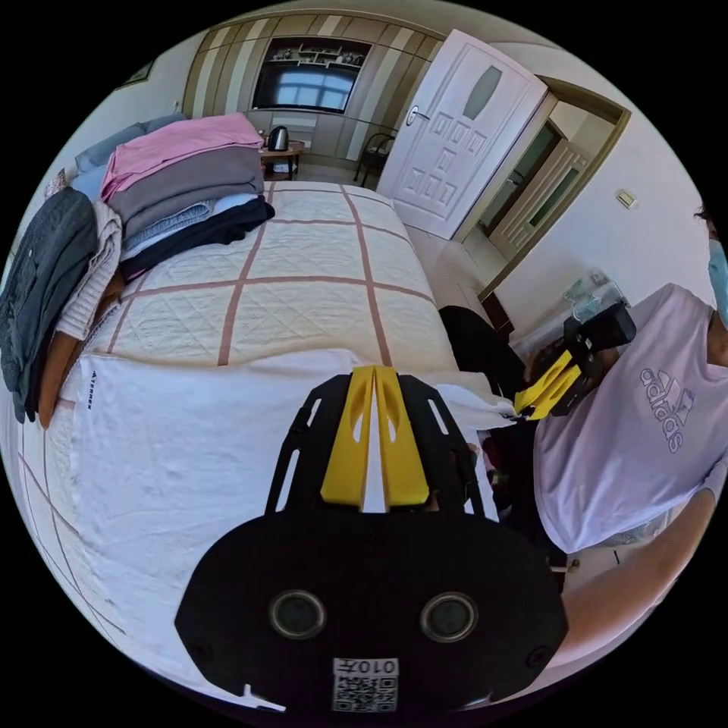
Question: Estimate the depth separation of the spot at x=342, y=221 relative to the spot at x=187, y=453.
Answer: 231 mm

Question: Estimate the depth separation of the spot at x=460, y=274 relative to the spot at x=414, y=346.
Answer: 1580 mm

Question: Estimate the depth separation of the spot at x=323, y=333 relative to the spot at x=231, y=519.
Answer: 116 mm

Question: How far does the spot at x=414, y=346 sit from the spot at x=342, y=221?
Answer: 322 mm

Question: Measure how far the spot at x=460, y=274 and the spot at x=231, y=519 are from each other.
Answer: 2309 mm

Question: depth from camera for the spot at x=434, y=326
Answer: 327 mm

Question: If you stretched a string from the spot at x=434, y=326 straight to the spot at x=323, y=333, how long would it be?
Answer: 177 mm

